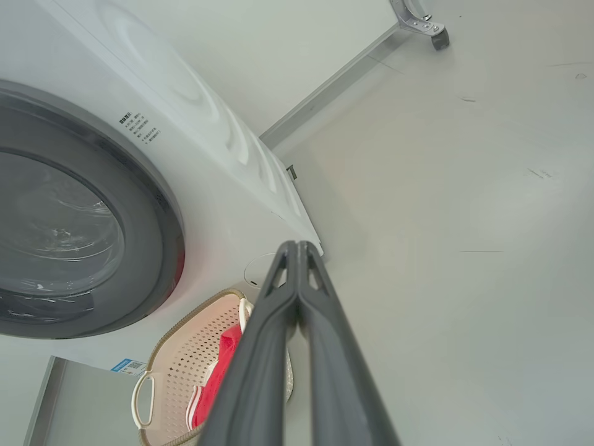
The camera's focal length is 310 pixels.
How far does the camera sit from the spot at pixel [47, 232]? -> Roughly 0.506 m.
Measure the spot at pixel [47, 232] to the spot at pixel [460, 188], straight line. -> About 0.742 m, straight-line.
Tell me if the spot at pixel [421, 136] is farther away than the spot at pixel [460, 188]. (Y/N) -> Y
